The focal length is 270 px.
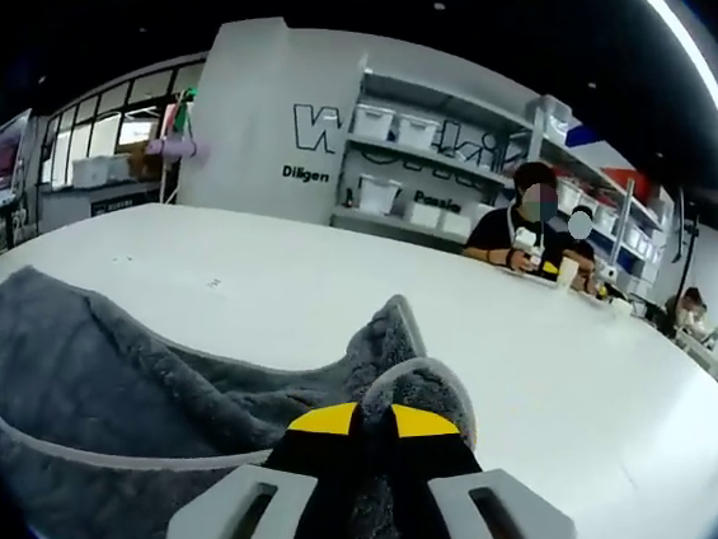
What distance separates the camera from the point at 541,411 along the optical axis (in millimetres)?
211

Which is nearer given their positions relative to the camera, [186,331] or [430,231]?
[186,331]

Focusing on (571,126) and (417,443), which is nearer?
(417,443)

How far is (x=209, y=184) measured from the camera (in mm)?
2312

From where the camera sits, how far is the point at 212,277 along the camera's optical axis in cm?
37.0

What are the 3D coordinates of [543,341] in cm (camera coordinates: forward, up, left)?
(37.8, -12.2, -32.2)

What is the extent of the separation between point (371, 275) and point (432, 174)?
89.61 inches

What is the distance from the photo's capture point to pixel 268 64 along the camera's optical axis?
200.4 cm

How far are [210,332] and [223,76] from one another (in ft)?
9.608

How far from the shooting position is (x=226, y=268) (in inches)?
16.17

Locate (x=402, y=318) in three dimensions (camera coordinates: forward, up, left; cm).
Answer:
(15.6, -2.9, -2.6)

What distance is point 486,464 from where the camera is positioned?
5.91 inches

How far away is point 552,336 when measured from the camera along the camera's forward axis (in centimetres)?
40.7

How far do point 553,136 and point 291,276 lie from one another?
103.66 inches

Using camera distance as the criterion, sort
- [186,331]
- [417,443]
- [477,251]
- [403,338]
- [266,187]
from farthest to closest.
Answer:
[266,187], [477,251], [186,331], [403,338], [417,443]

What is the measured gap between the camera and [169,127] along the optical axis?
170.3 centimetres

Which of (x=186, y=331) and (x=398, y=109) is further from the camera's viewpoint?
(x=398, y=109)

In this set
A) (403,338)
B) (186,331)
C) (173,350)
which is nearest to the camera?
(403,338)

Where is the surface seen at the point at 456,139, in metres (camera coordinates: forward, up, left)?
(2.357, 1.326, -0.970)

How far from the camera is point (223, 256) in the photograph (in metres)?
0.464

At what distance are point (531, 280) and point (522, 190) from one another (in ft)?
1.439

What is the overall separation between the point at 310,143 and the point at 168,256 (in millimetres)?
2317

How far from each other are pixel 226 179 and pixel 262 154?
434mm
